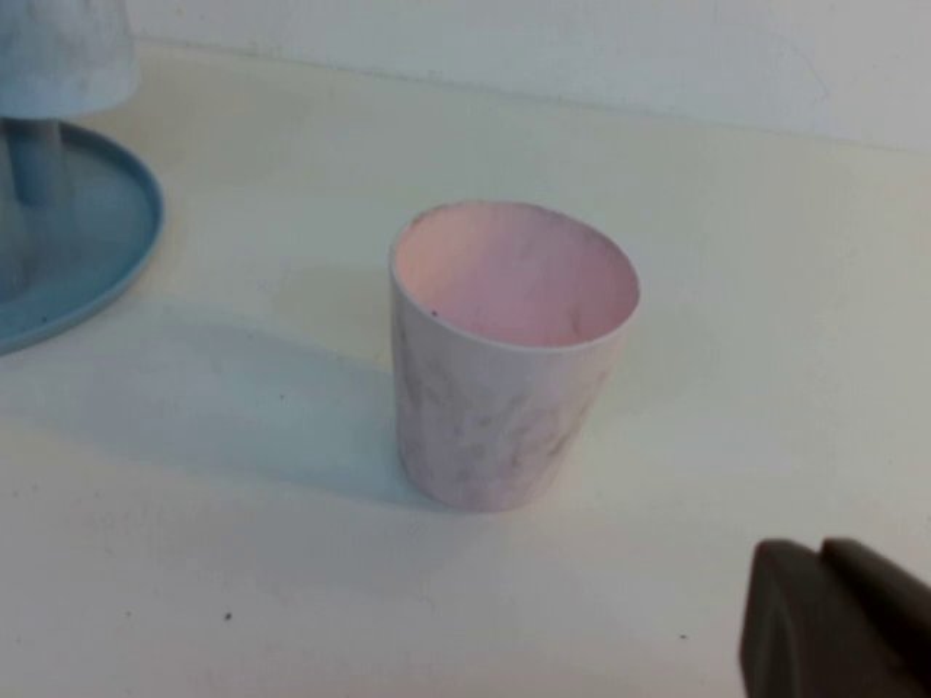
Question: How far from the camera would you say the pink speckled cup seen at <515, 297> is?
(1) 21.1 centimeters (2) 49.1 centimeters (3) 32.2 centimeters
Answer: (3)

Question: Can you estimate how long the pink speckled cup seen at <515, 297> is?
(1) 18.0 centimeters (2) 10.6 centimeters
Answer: (2)

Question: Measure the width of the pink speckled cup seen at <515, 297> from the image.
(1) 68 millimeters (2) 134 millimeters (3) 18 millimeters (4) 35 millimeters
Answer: (1)

